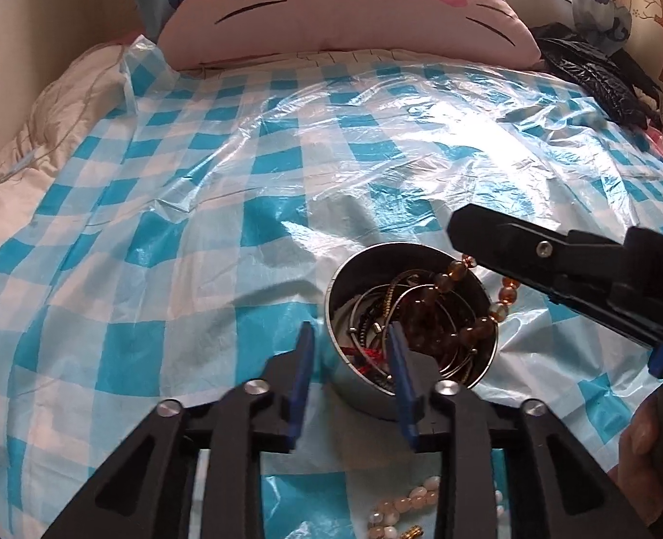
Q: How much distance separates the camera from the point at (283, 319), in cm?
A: 18 centimeters.
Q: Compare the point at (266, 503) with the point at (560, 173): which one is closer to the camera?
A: The point at (266, 503) is closer.
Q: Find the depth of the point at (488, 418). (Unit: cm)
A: 7 centimeters from the camera.
